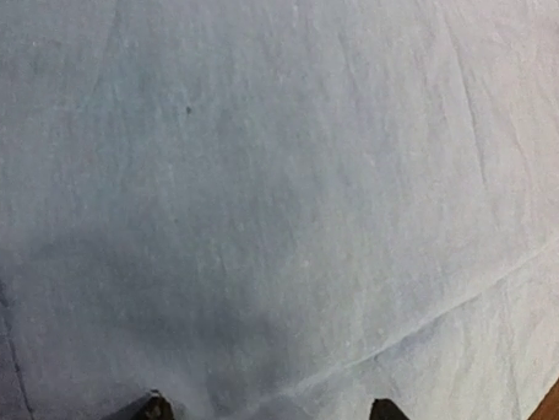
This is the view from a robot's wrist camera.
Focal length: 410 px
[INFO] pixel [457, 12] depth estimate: 20.1 cm
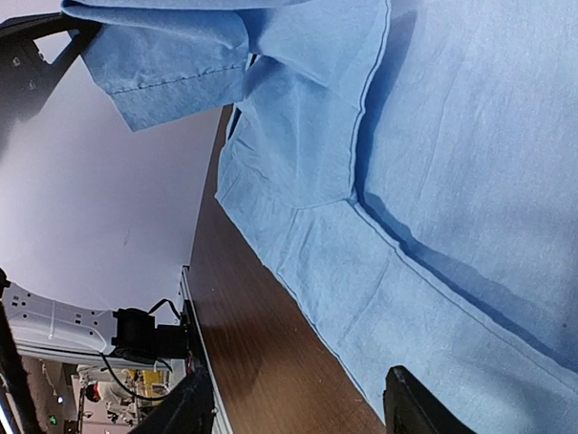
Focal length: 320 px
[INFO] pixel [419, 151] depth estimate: 14.2 cm
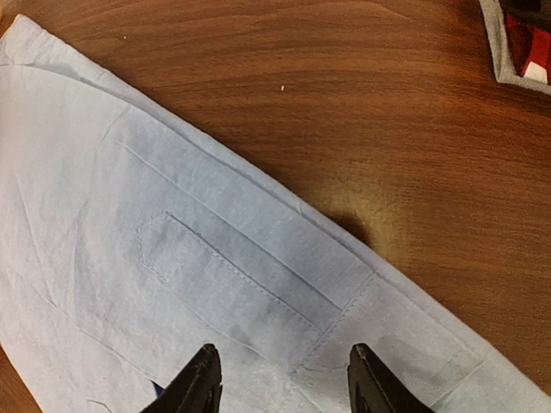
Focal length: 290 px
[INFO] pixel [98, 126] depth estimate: 16.5 cm
